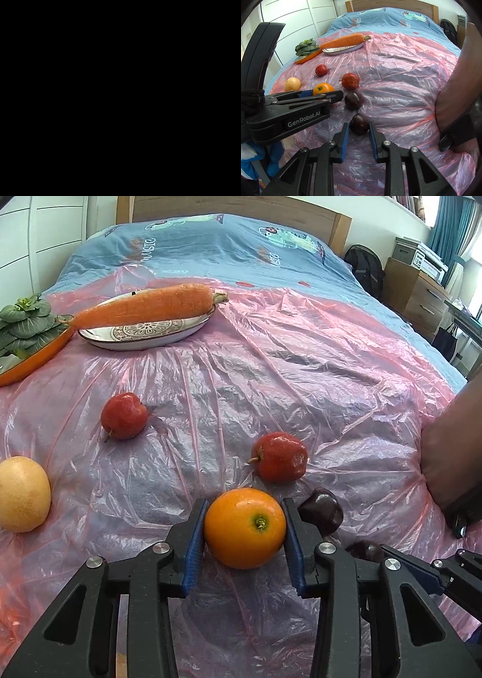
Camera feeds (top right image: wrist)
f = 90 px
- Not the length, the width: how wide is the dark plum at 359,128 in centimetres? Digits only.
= 2.6
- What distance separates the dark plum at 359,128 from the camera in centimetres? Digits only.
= 11.1
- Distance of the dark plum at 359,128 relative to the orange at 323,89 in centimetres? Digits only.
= 8.1
